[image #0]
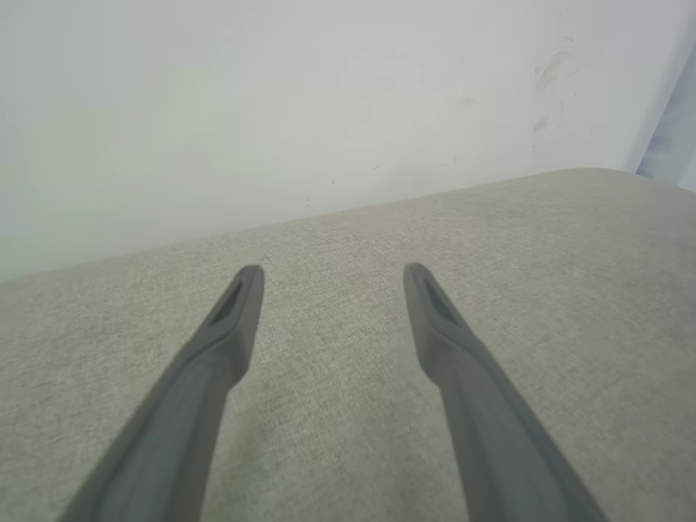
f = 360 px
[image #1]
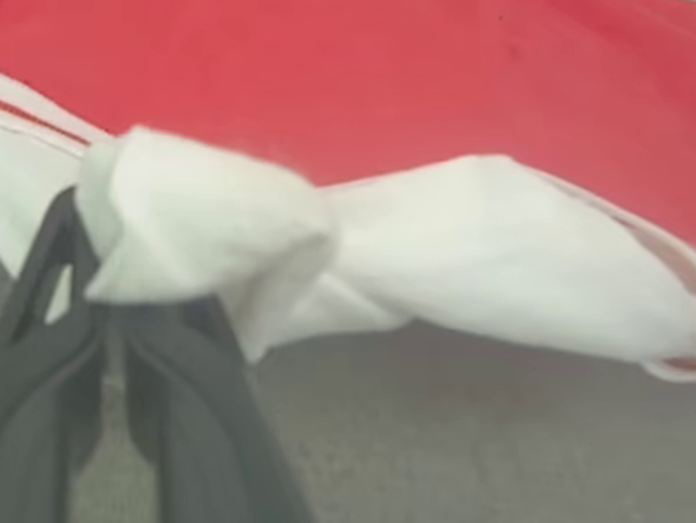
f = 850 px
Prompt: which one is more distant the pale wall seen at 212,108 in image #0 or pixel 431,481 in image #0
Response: The pale wall seen at 212,108 in image #0.

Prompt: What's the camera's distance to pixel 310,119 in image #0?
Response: Estimated at 17.3 inches.

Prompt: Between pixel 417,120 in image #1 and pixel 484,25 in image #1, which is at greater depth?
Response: Pixel 484,25 in image #1 sits farther back.

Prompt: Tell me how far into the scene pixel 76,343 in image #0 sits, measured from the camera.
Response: It's roughly 6.9 inches from the lens.

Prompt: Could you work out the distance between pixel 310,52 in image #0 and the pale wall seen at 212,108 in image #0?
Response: About 5.1 inches apart.

